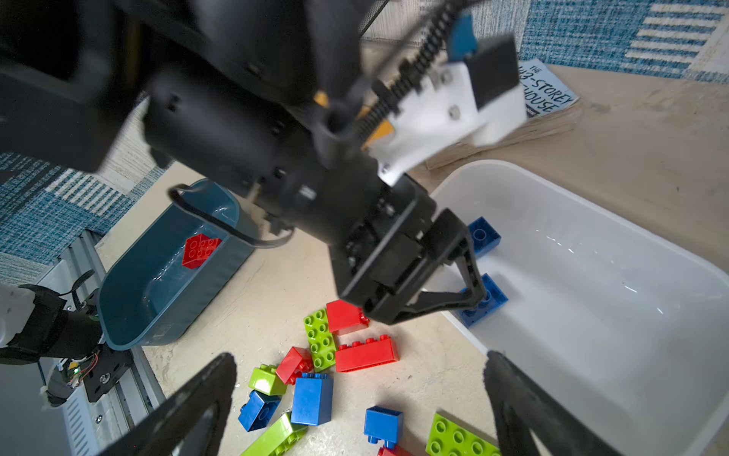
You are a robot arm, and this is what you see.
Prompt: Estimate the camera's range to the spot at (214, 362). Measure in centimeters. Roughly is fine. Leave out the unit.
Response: 9

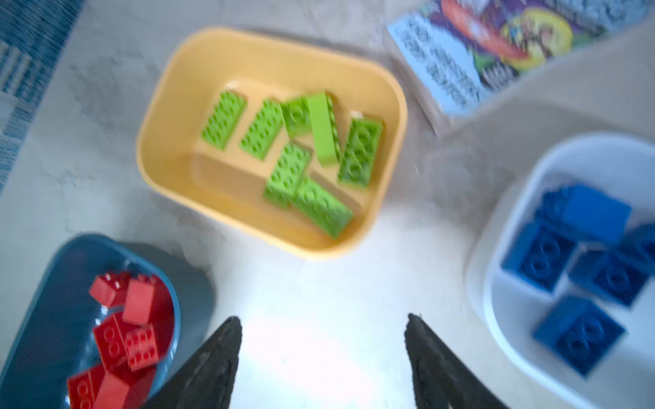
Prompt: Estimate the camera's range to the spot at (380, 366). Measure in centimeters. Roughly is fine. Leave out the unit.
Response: 22

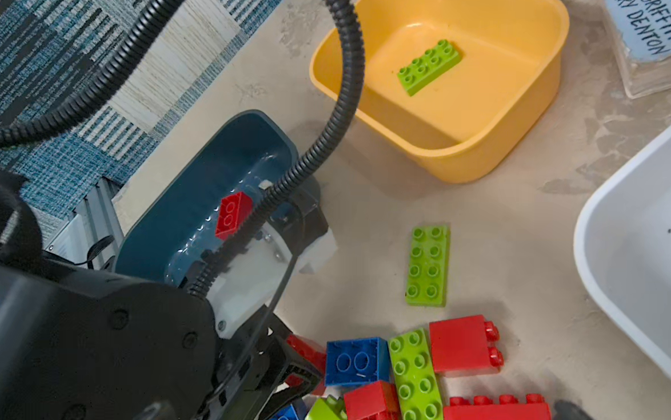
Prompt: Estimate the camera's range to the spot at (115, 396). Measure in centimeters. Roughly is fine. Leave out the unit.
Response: 14

